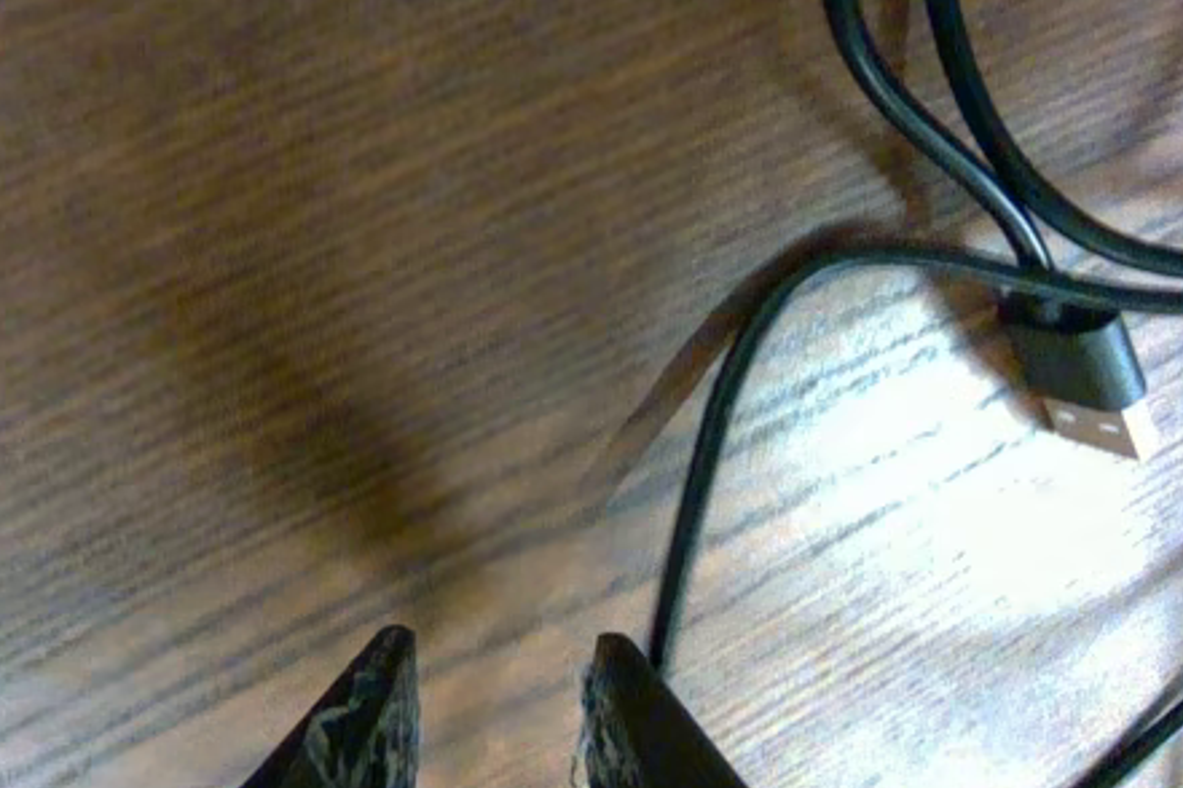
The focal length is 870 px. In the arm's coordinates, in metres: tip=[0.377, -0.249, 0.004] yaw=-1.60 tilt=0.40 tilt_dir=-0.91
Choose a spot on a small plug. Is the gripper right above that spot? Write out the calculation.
Small plug: pixel (1071, 341)
Going straight down, the gripper lands at: (482, 619)
Gap right in the picture ≈ 0.080 m
Gap up in the picture ≈ 0.033 m
Picture right, in the arm's axes = (cos(yaw), sin(yaw)) = (cos(-1.60), sin(-1.60)) = (-0.029, -1.000)
Picture up, in the arm's axes = (-sin(yaw), cos(yaw)) = (1.000, -0.029)
Move = gap right * picture right + gap up * picture up = 0.080 * (-0.029, -1.000) + 0.033 * (1.000, -0.029) = (0.031, -0.081) m
Target = tip + move = (0.377, -0.249) + (0.031, -0.081) = (0.408, -0.330) m
Distance to move = sqrt(0.031^2 + (-0.081)^2) = 0.087 m
Lined up (within 0.02 m)? 0.087 >= 0.02, so no
